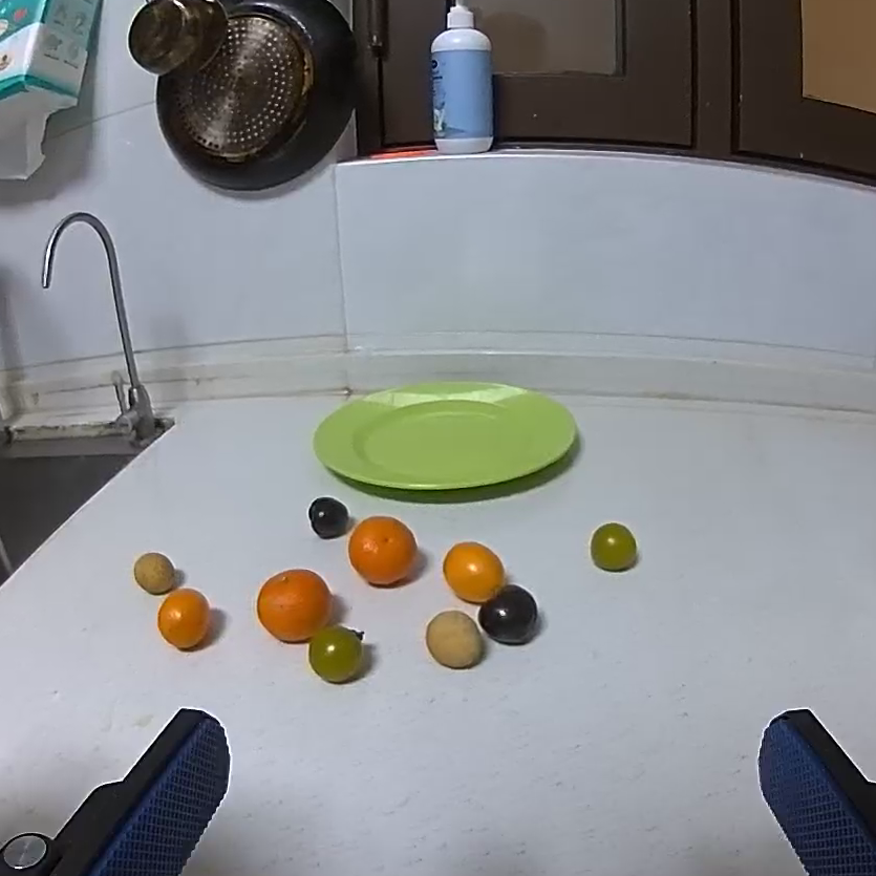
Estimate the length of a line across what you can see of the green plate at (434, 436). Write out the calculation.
Real size ≈ 21.8 cm
Edge pixels: (315, 436), (576, 436)
Size in pixels = 576 − 315 = 261 px
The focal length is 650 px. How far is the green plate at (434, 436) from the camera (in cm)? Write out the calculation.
Depth = focal length × real size / size in pixels = 650 × 21.8 / 261 = 54.3 cm
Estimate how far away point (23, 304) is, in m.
0.650
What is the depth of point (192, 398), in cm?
68.8
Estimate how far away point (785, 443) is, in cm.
55.3
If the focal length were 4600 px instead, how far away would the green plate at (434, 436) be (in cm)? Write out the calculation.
Depth = focal length × real size / size in pixels = 4600 × 21.8 / 261 = 384.2 cm
